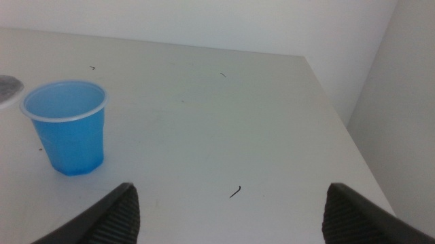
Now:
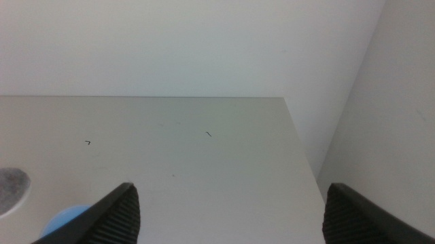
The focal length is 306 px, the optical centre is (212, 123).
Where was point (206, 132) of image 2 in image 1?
[221, 72]
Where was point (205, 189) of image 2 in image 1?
[217, 113]
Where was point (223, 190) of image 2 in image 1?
[237, 116]
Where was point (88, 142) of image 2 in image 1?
[93, 68]
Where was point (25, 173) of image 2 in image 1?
[19, 81]
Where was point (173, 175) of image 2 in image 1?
[182, 100]
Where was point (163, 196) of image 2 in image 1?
[169, 114]
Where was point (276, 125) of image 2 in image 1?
[297, 75]
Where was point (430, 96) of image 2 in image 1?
out of view
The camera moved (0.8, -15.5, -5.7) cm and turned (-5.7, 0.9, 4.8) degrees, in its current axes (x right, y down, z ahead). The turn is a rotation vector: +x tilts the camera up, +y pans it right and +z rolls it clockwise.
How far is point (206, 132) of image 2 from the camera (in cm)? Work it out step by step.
Same point in image 1: (221, 72)
Lens distortion: small
With the camera's turn undone = (221, 72) rotated by (5.7, -0.9, -4.8) degrees = (211, 40)
Shift in y = 40 − 132 = -92 px
Pixels from centre = 40 − 123 = -83 px
Depth = (focal length × move down − pixels from centre × move ahead) ÷ shift = (306 × (-15.5) − (-83) × (-5.7)) ÷ (-92) = (-4743 − 473.1) ÷ (-92) = -5216.1 ÷ (-92) = 56.7 cm
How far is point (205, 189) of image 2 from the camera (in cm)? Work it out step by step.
Same point in image 1: (217, 113)
Lens distortion: small
With the camera's turn undone = (217, 113) rotated by (5.7, -0.9, -4.8) degrees = (210, 82)
Shift in y = 82 − 189 = -107 px
Pixels from centre = 82 − 123 = -41 px
Depth = (focal length × move down − pixels from centre × move ahead) ÷ shift = (306 × (-15.5) − (-41) × (-5.7)) ÷ (-107) = (-4743 − 233.7) ÷ (-107) = -4976.7 ÷ (-107) = 46.5 cm
